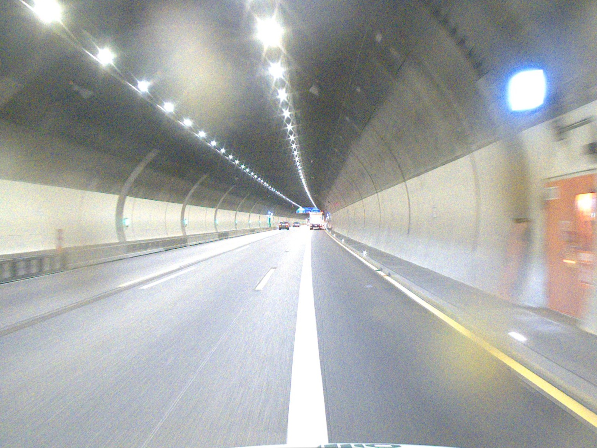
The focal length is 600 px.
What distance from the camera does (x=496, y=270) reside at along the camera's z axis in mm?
12310

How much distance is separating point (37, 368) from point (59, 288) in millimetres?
7938

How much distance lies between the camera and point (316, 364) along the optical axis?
261 inches

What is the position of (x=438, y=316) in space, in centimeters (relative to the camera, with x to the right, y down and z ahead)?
(232, 145, 985)

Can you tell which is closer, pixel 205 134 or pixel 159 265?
pixel 159 265

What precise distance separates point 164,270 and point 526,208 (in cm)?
1179

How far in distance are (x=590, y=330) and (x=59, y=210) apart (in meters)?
28.6

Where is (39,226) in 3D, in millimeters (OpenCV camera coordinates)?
(-12218, 87, 28962)

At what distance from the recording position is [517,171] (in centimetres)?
1108

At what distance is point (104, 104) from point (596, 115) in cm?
2404

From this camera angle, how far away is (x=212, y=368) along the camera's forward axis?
6.48 metres

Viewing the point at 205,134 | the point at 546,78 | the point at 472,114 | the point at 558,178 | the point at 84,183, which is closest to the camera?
the point at 546,78

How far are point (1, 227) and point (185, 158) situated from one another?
78.1 feet

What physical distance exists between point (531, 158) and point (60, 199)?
26266 millimetres

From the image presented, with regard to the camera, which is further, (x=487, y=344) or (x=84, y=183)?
(x=84, y=183)

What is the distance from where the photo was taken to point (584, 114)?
829cm

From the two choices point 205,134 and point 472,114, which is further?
point 205,134

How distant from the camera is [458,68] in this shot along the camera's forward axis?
12320 mm

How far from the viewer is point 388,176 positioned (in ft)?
91.5

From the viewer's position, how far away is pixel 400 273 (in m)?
17.2

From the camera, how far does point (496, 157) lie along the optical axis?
1250cm

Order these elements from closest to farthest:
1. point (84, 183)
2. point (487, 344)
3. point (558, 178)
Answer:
1. point (487, 344)
2. point (558, 178)
3. point (84, 183)

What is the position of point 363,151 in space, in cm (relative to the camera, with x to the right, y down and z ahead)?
(331, -351, 3028)
